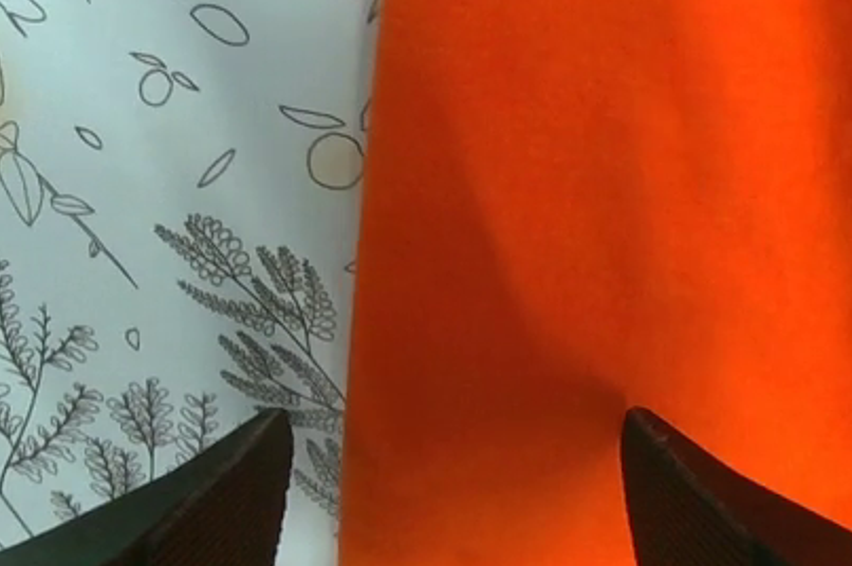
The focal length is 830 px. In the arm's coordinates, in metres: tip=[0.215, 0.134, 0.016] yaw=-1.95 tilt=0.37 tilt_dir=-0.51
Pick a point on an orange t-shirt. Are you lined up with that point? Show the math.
Orange t-shirt: at (753, 112)
Going straight down, the gripper lands at: (453, 419)
Offset right in the image ≈ 0.046 m
Offset up in the image ≈ 0.056 m
Image right, in the arm's axes = (cos(yaw), sin(yaw)) = (cos(-1.95), sin(-1.95)) = (-0.370, -0.929)
Image up, in the arm's axes = (-sin(yaw), cos(yaw)) = (0.929, -0.370)
Move = offset right * image right + offset up * image up = 0.046 * (-0.370, -0.929) + 0.056 * (0.929, -0.370) = (0.035, -0.063) m
Target = tip + move = (0.215, 0.134) + (0.035, -0.063) = (0.250, 0.071) m
Distance to move = sqrt(0.035^2 + (-0.063)^2) = 0.072 m
Lined up (within 0.02 m)? 0.072 >= 0.02, so no
